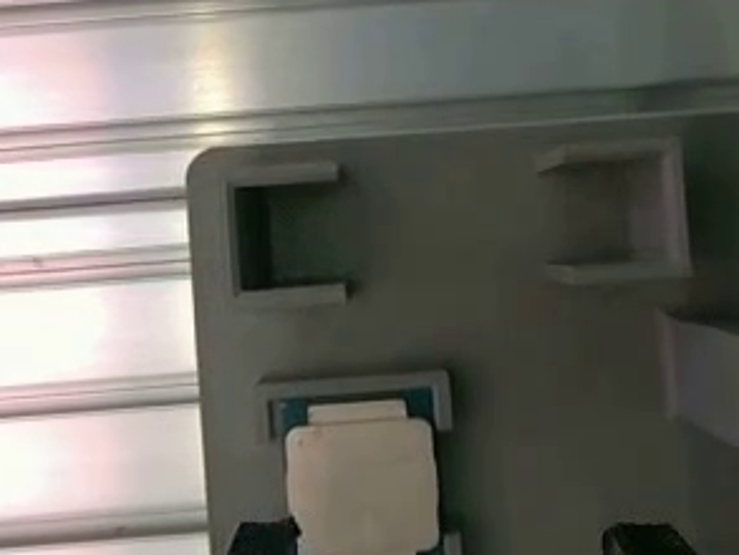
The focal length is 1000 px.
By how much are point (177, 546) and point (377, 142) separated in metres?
0.139

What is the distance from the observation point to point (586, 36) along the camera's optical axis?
1.010ft

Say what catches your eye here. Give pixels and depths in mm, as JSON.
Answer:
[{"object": "chip", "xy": [359, 488], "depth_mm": 295}]

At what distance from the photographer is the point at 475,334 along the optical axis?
30.7 cm

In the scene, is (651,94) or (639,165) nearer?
(639,165)

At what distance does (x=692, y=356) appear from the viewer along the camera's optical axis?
0.939 ft

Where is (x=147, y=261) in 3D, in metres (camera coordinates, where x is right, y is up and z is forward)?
(-0.069, 0.006, 0.313)

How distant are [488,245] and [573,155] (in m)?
0.047

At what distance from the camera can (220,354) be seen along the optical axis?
1.010 feet

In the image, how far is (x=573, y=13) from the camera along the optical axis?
30.7 cm

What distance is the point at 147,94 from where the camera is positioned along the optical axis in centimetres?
30.9

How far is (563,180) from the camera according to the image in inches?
11.95

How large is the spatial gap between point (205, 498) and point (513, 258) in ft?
0.393

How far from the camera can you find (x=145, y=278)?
1.025ft

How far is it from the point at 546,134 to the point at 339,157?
6.4 cm

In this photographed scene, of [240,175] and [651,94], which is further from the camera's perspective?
[651,94]

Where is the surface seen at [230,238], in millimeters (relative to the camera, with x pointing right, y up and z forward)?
(-37, 11, 269)
